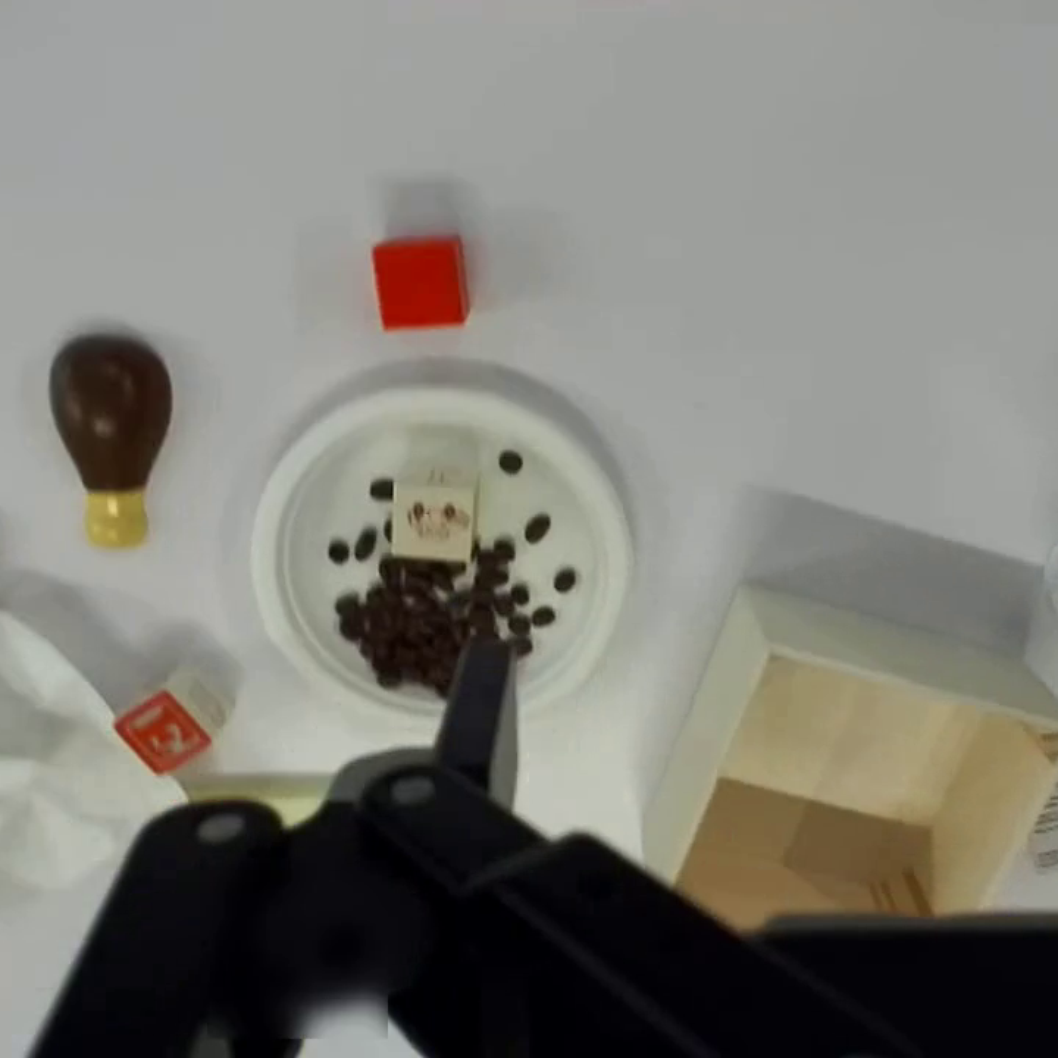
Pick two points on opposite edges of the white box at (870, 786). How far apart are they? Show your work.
True span: about 14.5 cm
Edge pixels: (691, 712), (1021, 848)
Span in pixels = sqrt((1021 - 691)^2 + (848 - 712)^2) = 357 px
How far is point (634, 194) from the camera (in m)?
0.408
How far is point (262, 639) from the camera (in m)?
0.466
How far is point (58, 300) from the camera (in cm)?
41.8
